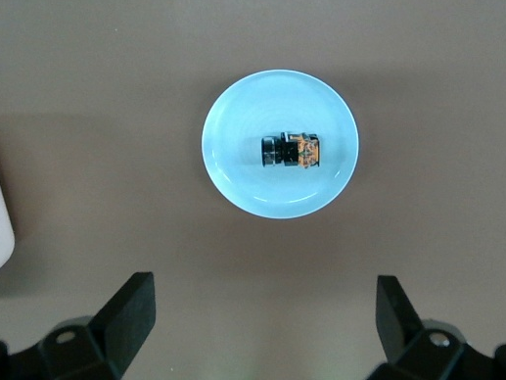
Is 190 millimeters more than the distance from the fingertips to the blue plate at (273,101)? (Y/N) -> N
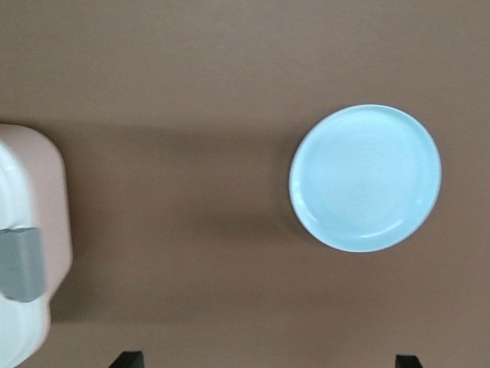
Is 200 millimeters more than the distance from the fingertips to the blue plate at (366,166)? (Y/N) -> N
